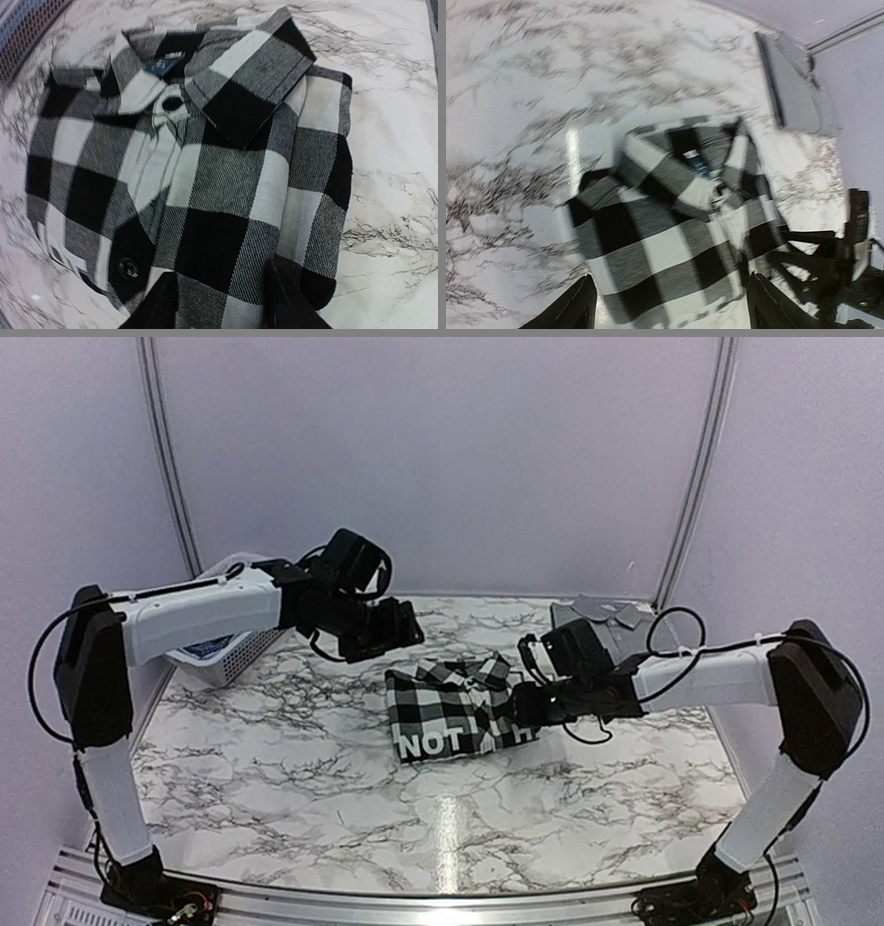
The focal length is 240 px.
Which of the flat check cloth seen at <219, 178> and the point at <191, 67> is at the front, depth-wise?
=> The flat check cloth seen at <219, 178>
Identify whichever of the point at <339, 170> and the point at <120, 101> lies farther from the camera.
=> The point at <120, 101>
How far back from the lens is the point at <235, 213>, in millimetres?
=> 109 mm
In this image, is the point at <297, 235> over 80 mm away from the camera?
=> Yep
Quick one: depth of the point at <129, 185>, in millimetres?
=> 134 mm
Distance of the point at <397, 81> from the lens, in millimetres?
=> 138 mm
